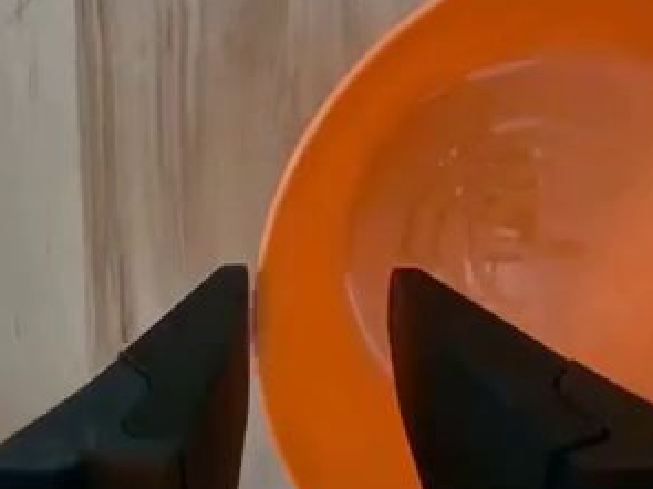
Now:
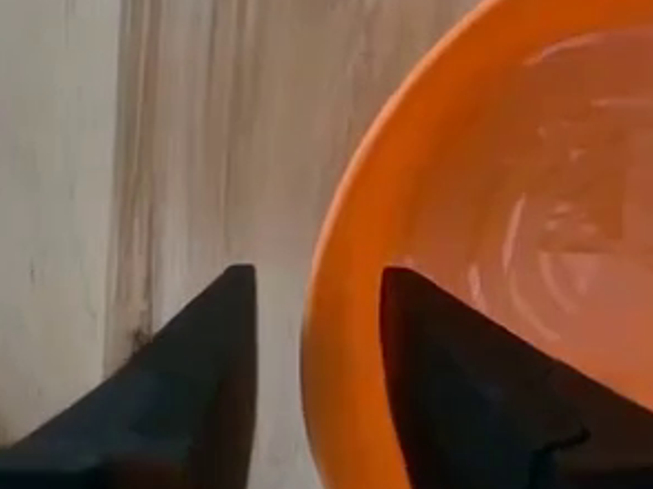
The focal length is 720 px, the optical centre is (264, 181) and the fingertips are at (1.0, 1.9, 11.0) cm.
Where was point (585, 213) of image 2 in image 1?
[497, 225]
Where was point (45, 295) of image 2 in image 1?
[30, 348]
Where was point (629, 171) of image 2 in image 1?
[531, 186]
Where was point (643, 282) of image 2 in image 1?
[550, 278]
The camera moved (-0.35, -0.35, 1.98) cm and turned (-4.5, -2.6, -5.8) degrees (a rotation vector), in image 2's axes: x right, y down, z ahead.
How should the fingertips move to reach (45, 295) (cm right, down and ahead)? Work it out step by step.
Match in image 1: (30, 348)
Lens distortion: small
Corrected for the turn = (30, 348) rotated by (4.5, 2.6, 5.8) degrees = (56, 266)
Shift in y = 266 - 295 = -29 px
Pixels from centre = 266 - 181 = 85 px
Depth = (focal length * move down - pixels from centre * move ahead) / shift = (720 * (-0.35) - 85 * 1.98) / (-29) = (-252 - 168.3) / (-29) = -420.3 / (-29) = 14.5 cm
Right of the camera = (x - centre x) * depth / focal length = (45 - 264) * 14.5 / 720 = -4.4 cm
Down from the camera = (y - centre y) * depth / focal length = (295 - 181) * 14.5 / 720 = 2.3 cm
From the fingertips = (right, down, depth) - fingertips = (-4.4, 2.3, 14.5) - (1.0, 1.9, 11.0) = (-5.4, 0.4, 3.5) cm
Would closing now pinch that exact spot? no
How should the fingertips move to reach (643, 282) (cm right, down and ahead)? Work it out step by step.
Match in image 1: (550, 278)
Lens distortion: small
Corrected for the turn = (550, 278) rotated by (4.5, 2.6, 5.8) degrees = (577, 253)
Shift in x = 577 - 643 = -66 px
Pixels from centre = 577 - 264 = 313 px
Depth = (focal length * move right - pixels from centre * move ahead) / shift = (720 * (-0.35) - 313 * 1.98) / (-66) = (-252 - 619.74) / (-66) = -871.74 / (-66) = 13.2 cm
Right of the camera = (x - centre x) * depth / focal length = (643 - 264) * 13.2 / 720 = 6.9 cm
Down from the camera = (y - centre y) * depth / focal length = (282 - 181) * 13.2 / 720 = 1.9 cm
From the fingertips = (right, down, depth) - fingertips = (6.9, 1.9, 13.2) - (1.0, 1.9, 11.0) = (5.9, 0.0, 2.2) cm
Would closing now pinch that exact spot? no
